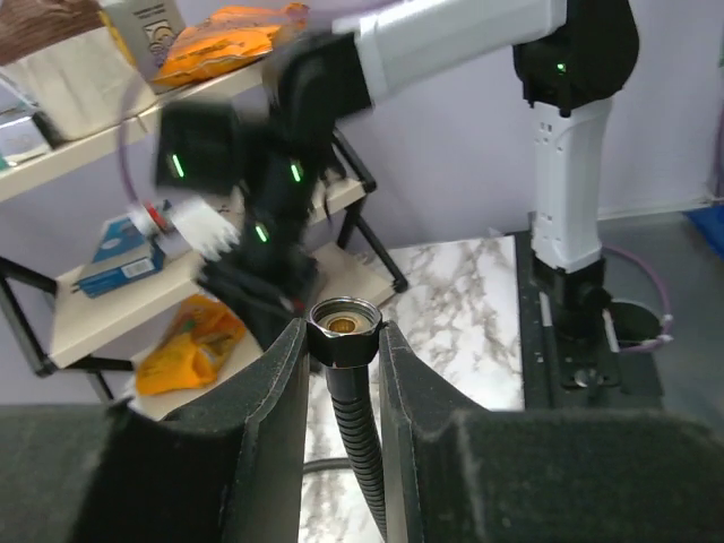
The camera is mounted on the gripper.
Query: am i right that point x=363, y=384 is further from camera than point x=92, y=348
Result: no
Query: Point x=680, y=399 — depth?
Result: 51 centimetres from the camera.
Query: Any idea how far point x=424, y=151 is from point x=216, y=140?
Result: Straight line: 58 centimetres.
Query: What distance separates point x=424, y=151 from the camera?
Result: The depth is 83 centimetres.
Query: Report the point-to-point distance between point x=92, y=348 and point x=326, y=146.
Result: It comes to 43 centimetres.
Query: Which sits in front relative to the camera, point x=679, y=351 or point x=326, y=146?
Result: The closer one is point x=326, y=146.
Query: Need depth of point x=216, y=140 from the camera.
Result: Estimated at 31 centimetres.
